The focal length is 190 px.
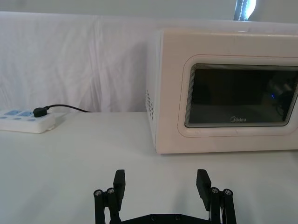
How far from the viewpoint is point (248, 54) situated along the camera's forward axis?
1.053ft

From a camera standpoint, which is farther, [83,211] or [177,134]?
[177,134]

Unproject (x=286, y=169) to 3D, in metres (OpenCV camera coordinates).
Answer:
(0.268, 0.113, 0.361)

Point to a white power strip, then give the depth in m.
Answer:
(26,120), 0.470 m

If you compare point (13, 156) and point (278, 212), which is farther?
point (13, 156)

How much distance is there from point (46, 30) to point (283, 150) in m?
0.745

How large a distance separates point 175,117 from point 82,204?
21.1 centimetres

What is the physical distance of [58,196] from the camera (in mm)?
284

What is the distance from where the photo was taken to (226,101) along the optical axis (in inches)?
14.15

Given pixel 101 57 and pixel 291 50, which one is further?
pixel 101 57

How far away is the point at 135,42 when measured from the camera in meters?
0.615

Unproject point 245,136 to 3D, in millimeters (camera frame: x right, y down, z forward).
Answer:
(203, 51, 392)

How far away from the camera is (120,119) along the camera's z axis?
0.570 metres

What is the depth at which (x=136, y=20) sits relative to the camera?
1.964 ft

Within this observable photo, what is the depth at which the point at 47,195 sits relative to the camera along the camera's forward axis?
0.940ft

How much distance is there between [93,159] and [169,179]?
6.22 inches

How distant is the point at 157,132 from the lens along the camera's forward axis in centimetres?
36.2

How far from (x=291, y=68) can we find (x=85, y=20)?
0.572m
